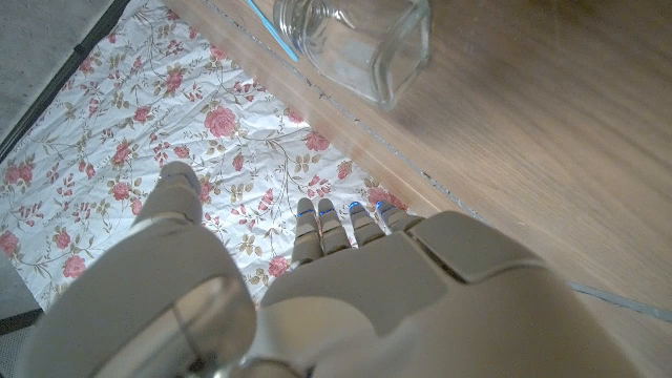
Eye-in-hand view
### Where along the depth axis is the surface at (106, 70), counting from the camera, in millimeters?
695

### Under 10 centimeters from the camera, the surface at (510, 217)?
No.

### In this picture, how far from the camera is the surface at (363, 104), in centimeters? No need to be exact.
25

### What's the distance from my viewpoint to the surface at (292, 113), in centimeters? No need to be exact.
60

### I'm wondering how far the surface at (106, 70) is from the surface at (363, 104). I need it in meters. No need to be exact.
0.86

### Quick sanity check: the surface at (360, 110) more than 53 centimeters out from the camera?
No.

